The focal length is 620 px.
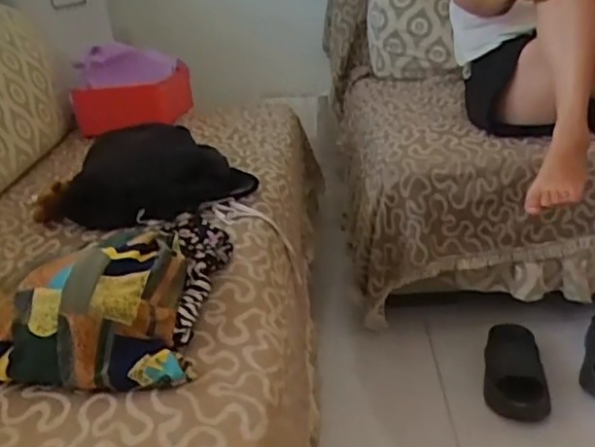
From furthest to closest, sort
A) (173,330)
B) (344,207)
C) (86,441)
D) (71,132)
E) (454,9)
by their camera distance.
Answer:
(344,207)
(71,132)
(454,9)
(173,330)
(86,441)

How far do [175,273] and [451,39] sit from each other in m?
0.895

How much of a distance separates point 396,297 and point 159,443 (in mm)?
831

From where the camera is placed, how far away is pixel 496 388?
1.042 m

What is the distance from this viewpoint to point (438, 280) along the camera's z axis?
1279 mm

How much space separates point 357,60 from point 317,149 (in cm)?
26.4

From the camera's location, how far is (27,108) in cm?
126.0

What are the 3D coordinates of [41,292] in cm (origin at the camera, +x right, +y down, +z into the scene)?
(-27.4, 7.4, 66.4)

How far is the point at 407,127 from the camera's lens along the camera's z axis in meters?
1.210

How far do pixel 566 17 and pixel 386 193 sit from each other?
410mm

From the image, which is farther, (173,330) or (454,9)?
(454,9)

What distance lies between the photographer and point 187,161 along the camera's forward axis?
38.91 inches

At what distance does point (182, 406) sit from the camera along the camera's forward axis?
0.603 meters

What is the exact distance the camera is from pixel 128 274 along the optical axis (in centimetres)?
68.6

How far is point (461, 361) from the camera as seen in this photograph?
1272 millimetres

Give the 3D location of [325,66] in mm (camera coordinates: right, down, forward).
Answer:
(78, -444, 1753)

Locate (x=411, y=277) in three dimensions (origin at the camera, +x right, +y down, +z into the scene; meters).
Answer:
(0.223, 0.106, 1.213)

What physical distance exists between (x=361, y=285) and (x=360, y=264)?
4.8 centimetres

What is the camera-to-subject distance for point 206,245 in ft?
2.835

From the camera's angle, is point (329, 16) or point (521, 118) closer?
point (521, 118)

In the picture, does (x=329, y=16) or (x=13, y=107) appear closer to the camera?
(x=13, y=107)

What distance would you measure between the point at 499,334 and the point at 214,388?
671 mm

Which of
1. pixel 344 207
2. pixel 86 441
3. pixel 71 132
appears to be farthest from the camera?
pixel 344 207
